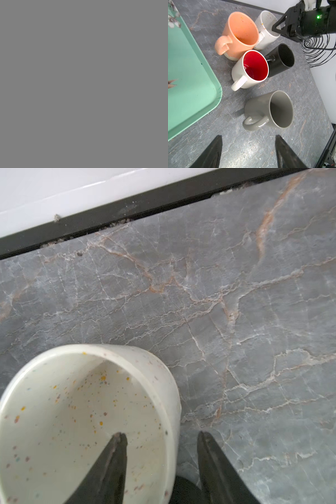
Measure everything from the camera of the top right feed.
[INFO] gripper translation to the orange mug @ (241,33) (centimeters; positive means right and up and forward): -2, +9, +26
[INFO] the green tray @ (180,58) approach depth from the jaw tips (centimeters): 17
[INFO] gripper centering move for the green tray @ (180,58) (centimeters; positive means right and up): -16, +4
